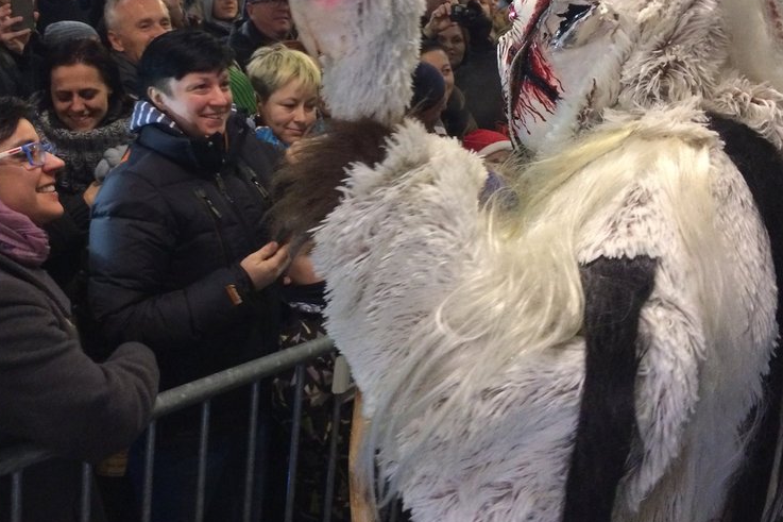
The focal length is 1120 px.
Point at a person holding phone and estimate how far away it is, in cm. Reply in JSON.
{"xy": [0, 26], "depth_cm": 332.5}
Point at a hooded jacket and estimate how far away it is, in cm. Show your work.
Pixel: (184, 248)
Edge pixels: (160, 112), (184, 382)
Span in pixels = √((184 - 160)² + (382 - 112)²) = 271 px
Physical span ≈ 57.2 cm
Distance = focal length · physical span / span in pixels = 1120 · 57.2 / 271 = 236.4 cm
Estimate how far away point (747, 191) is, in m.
1.478
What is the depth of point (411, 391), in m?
1.435
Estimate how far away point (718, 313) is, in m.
1.411
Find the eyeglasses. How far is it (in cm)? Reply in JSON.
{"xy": [26, 150], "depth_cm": 210.4}
